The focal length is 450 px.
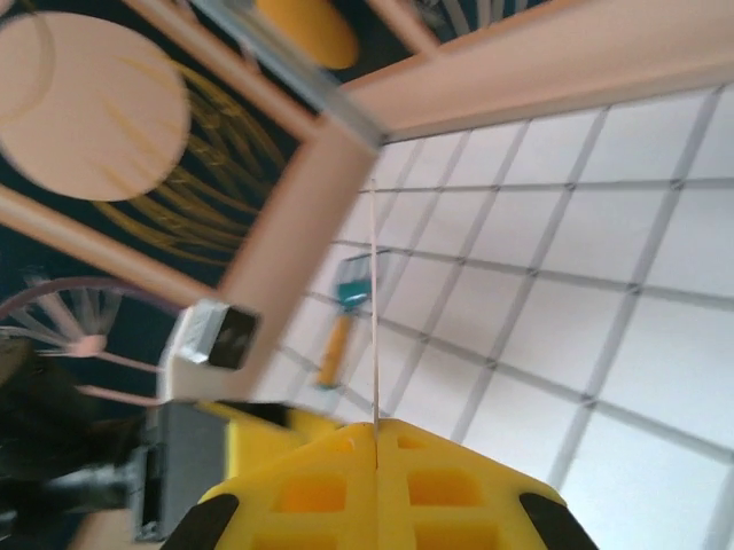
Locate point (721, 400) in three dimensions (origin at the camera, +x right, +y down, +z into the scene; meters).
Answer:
(0.231, 0.079, 0.292)

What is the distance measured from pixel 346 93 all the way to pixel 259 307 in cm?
40.9

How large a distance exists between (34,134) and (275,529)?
29.11 inches

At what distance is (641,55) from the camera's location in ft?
1.445

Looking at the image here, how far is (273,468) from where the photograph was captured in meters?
0.071

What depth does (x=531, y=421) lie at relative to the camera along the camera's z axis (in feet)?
1.245

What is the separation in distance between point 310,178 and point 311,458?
784 millimetres

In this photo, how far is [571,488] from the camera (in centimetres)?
33.3

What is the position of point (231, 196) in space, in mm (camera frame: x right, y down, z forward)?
(-226, -139, 755)

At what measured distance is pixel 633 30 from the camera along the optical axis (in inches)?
16.65

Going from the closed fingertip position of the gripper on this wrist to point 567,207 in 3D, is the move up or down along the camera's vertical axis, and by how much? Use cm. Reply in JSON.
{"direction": "up", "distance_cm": 10.7}

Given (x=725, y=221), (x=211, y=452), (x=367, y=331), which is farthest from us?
(x=367, y=331)

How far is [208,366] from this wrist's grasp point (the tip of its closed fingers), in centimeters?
21.0

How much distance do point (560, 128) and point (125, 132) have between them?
0.597 metres

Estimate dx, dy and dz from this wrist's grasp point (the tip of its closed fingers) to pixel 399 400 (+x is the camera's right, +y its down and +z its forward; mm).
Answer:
(35, 99, 409)

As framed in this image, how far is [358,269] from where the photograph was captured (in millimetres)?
682

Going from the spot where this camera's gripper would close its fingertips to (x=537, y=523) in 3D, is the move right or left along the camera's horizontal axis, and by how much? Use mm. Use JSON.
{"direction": "right", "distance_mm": 19}

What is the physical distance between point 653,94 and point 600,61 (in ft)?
0.219

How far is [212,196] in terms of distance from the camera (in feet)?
2.429

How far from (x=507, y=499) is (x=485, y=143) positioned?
0.592 meters

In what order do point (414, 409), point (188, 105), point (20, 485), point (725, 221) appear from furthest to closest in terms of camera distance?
1. point (188, 105)
2. point (414, 409)
3. point (725, 221)
4. point (20, 485)

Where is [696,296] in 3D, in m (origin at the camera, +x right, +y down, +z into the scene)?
(0.244, 0.012, 0.331)

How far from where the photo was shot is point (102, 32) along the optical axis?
63.1 cm

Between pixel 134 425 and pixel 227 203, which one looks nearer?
pixel 134 425

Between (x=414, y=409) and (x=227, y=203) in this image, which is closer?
(x=414, y=409)

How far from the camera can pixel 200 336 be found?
0.911 ft

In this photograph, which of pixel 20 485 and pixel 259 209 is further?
pixel 259 209
